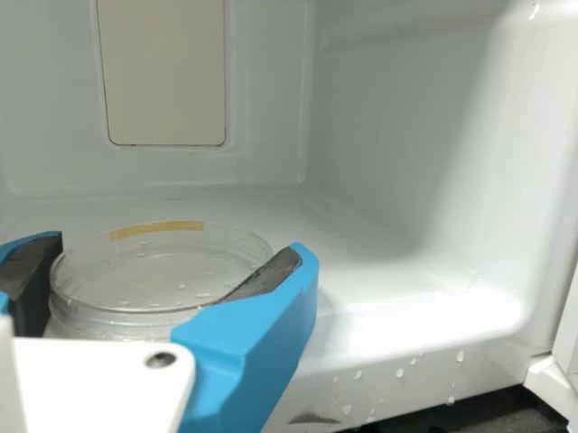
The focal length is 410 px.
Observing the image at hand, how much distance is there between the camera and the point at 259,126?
1.122 feet

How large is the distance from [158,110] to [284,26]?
12.1 cm

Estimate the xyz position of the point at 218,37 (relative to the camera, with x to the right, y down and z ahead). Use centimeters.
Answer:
(-5.4, -13.6, 31.2)

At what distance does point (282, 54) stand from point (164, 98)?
0.100m

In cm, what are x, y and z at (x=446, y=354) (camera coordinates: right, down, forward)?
(5.7, 5.0, 14.8)

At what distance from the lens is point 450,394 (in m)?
0.156

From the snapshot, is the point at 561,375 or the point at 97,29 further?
the point at 97,29

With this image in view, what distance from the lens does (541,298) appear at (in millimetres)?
156

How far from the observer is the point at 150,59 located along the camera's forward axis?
0.990ft

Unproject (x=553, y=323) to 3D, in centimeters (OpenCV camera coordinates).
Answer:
(10.4, 4.2, 16.1)

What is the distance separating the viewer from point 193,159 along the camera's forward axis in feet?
1.091

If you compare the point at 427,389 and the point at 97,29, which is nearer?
the point at 427,389

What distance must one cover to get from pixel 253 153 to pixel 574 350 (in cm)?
26.0

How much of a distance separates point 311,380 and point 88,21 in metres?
0.280

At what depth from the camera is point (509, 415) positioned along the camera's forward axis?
0.162m

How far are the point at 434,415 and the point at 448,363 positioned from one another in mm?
26

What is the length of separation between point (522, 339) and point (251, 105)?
0.838 feet

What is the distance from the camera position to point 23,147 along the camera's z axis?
29.2 cm

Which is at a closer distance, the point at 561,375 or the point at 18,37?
the point at 561,375

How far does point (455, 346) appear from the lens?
0.149m

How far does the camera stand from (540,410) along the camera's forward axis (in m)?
0.164
